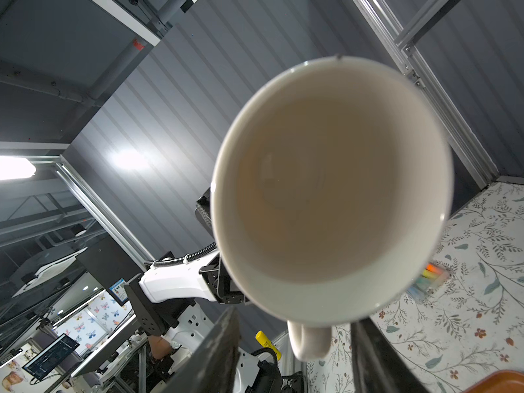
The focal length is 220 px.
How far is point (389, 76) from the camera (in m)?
0.065
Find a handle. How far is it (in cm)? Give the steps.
Location: (309, 341)
Opposite edges: (290, 340), (330, 345)
Apparent size = √((330 − 290)² + (345 − 340)²) = 40 px
Actual size ≈ 1.7 cm
Depth = focal length × actual size ÷ apparent size = 220 × 1.7 ÷ 40 = 9.3 cm
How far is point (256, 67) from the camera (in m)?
0.658
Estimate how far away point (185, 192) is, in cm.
72.1
